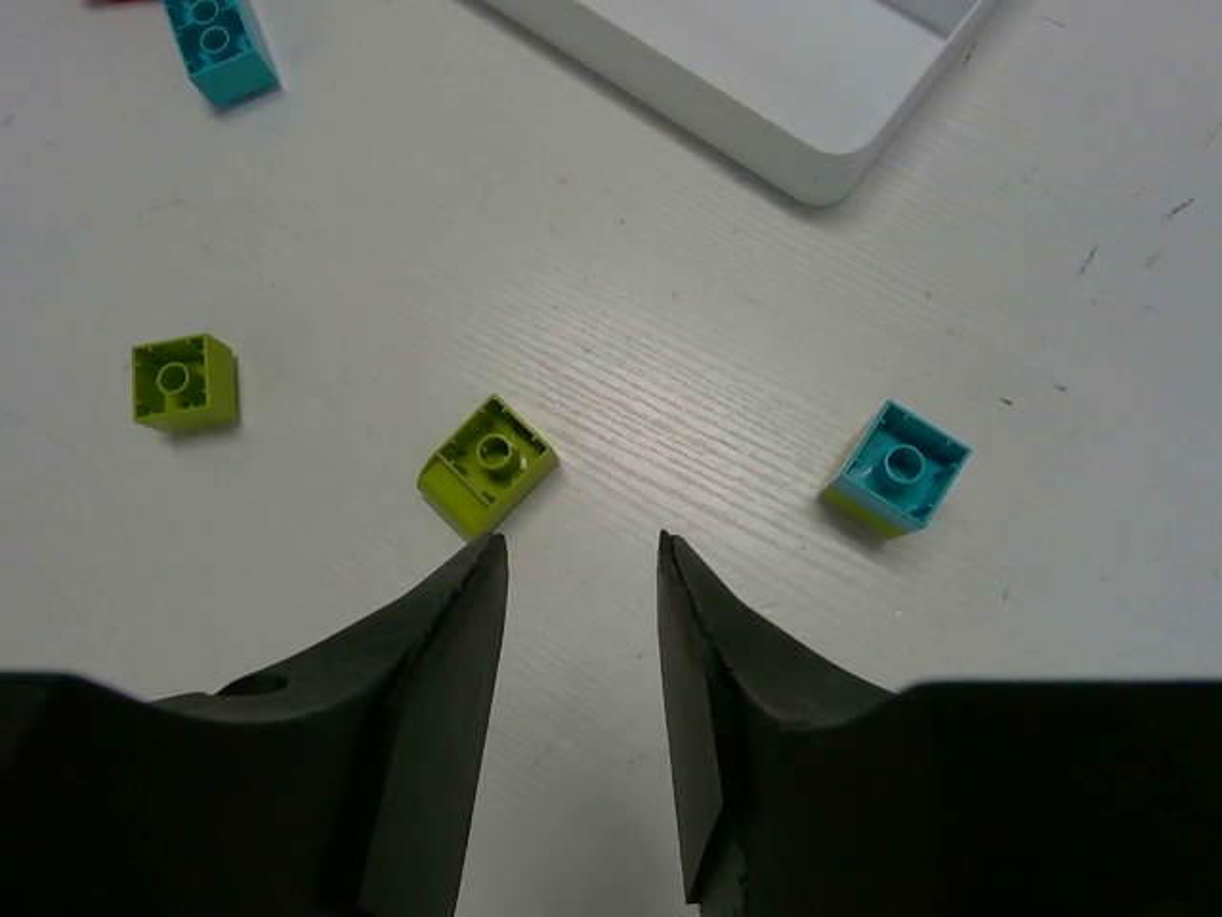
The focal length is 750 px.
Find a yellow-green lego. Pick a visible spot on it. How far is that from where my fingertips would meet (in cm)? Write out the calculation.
Where the fingertips would meet: pixel (579, 553), depth ≈ 14.9 cm
Yellow-green lego: pixel (493, 459), depth ≈ 28.9 cm
Forward = object depth - fingertip depth = 28.9 - 14.9 = 14.0 cm
Right of the fingertips ≈ -3.9 cm
Down from the fingertips ≈ -2.1 cm
Distance = √(forward² + right² + down²) = √(14.0² + (-3.9)² + (-2.1)²) = 14.7 cm
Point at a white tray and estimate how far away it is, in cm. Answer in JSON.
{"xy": [799, 86], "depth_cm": 31.8}
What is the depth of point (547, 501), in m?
0.293
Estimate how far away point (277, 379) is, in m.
0.311
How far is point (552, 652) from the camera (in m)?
0.281
